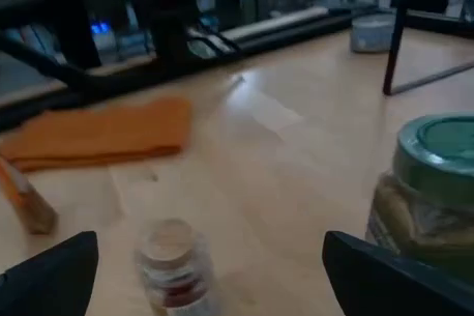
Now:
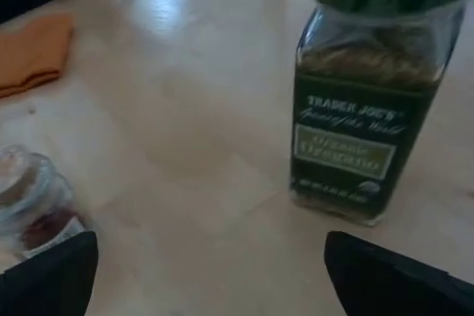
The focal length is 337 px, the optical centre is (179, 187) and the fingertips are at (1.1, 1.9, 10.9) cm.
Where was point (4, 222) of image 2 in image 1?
[164, 281]
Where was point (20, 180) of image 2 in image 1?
[184, 250]
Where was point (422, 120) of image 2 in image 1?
out of view
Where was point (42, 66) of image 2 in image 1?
[167, 141]
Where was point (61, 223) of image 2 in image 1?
[202, 291]
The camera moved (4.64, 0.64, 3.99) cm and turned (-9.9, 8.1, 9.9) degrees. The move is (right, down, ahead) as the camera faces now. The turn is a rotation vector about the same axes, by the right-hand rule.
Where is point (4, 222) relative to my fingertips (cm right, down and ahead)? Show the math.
Same point in image 1: (164, 281)
Lens distortion: small
Without the rotation = (164, 281) rotated by (9.9, -8.1, -9.9) degrees = (128, 227)
Parallax in x = 128 - 4 = 124 px
Pixels from centre = 128 - 179 = -51 px
Depth = (focal length · move right - pixels from centre · move ahead) / parallax = (337 · 4.64 - (-51) · 3.99) / 124 = (1563.68 - (-203.49)) / 124 = 1767.17 / 124 = 14.3 cm
Right of the camera = (x - centre x) · depth / focal length = (4 - 179) · 14.3 / 337 = -7.4 cm
Down from the camera = (y - centre y) · depth / focal length = (222 - 187) · 14.3 / 337 = 1.5 cm
Offset = (right, down, depth) - fingertips = (-7.4, 1.5, 14.3) - (1.1, 1.9, 10.9) = (-8.5, -0.4, 3.4) cm
Would closing now pinch that exact spot? no
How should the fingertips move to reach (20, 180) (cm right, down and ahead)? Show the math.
Same point in image 1: (184, 250)
Lens distortion: small
Without the rotation = (184, 250) rotated by (9.9, -8.1, -9.9) degrees = (142, 194)
Parallax in x = 142 - 20 = 122 px
Pixels from centre = 142 - 179 = -37 px
Depth = (focal length · move right - pixels from centre · move ahead) / parallax = (337 · 4.64 - (-37) · 3.99) / 122 = (1563.68 - (-147.63)) / 122 = 1711.31 / 122 = 14.0 cm
Right of the camera = (x - centre x) · depth / focal length = (20 - 179) · 14.0 / 337 = -6.6 cm
Down from the camera = (y - centre y) · depth / focal length = (180 - 187) · 14.0 / 337 = -0.3 cm
Offset = (right, down, depth) - fingertips = (-6.6, -0.3, 14.0) - (1.1, 1.9, 10.9) = (-7.7, -2.2, 3.1) cm
Would closing now pinch that exact spot? no
